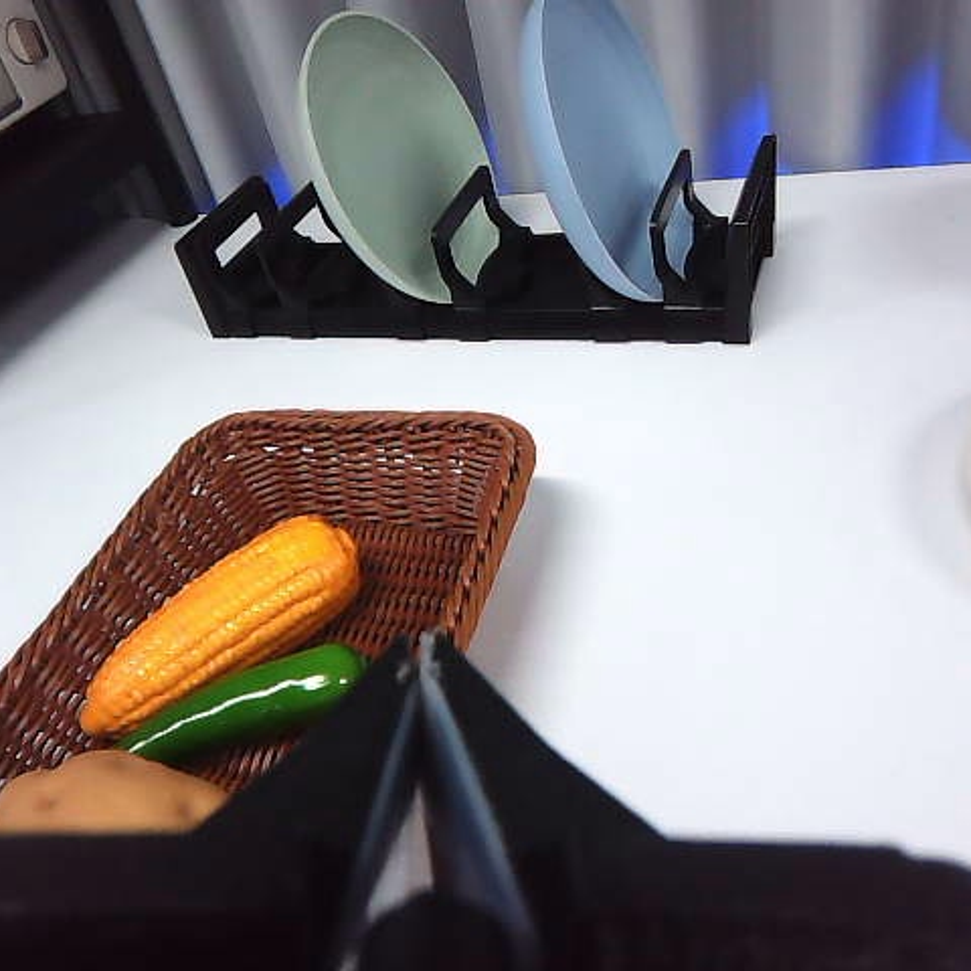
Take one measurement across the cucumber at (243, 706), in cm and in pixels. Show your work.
Real span ≈ 2.7 cm
Endpoints: (232, 674), (254, 737)
Apparent span = sqrt((254 - 232)^2 + (737 - 674)^2) = 67 px
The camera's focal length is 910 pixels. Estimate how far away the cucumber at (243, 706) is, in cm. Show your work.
Depth = focal length * real span / apparent span = 910 * 2.7 / 67 = 36.7 cm
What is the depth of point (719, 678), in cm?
38.6
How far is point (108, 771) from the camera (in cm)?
32.7
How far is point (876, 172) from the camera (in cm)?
68.5
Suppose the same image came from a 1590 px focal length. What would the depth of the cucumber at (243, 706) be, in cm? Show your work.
Depth = focal length * real span / apparent span = 1590 * 2.7 / 67 = 64.1 cm
